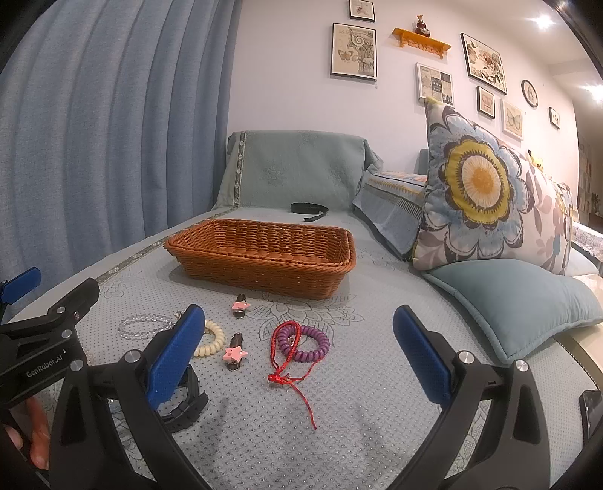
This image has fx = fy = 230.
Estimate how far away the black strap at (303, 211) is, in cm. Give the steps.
Real span ≈ 17.2 cm
Edges: (291, 211), (326, 213)
Apparent span = √((326 − 291)² + (213 − 211)²) = 35 px
Depth = focal length × real span / apparent span = 230 × 17.2 / 35 = 113.0 cm
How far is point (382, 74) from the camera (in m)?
1.16
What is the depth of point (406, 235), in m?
0.56
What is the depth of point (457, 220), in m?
0.37
